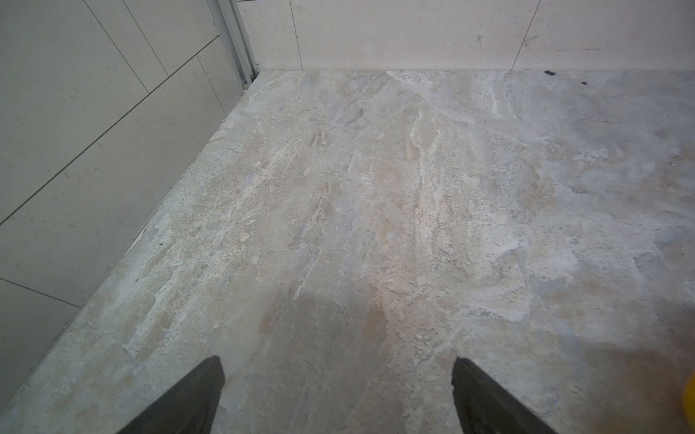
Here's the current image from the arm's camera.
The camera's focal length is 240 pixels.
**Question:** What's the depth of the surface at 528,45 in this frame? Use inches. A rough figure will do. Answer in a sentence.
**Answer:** Looking through the camera, the surface at 528,45 is about 12 inches away.

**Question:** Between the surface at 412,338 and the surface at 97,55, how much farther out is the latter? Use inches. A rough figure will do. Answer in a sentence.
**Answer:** Depth-wise, the surface at 97,55 exceeds the surface at 412,338 by 3 inches.

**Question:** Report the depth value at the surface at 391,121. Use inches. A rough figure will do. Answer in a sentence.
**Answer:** The surface at 391,121 sits 10 inches from the camera.

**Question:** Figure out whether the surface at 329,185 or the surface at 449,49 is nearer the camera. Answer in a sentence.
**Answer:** Depth-wise, of the surface at 449,49 and the surface at 329,185, the nearer is the surface at 329,185.

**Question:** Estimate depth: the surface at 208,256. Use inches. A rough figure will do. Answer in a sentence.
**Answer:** The estimated depth of the surface at 208,256 from the camera is 8 inches.

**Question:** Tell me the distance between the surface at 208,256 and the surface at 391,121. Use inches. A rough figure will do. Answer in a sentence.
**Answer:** The distance separating the surface at 208,256 and the surface at 391,121 is roughly 9 inches.

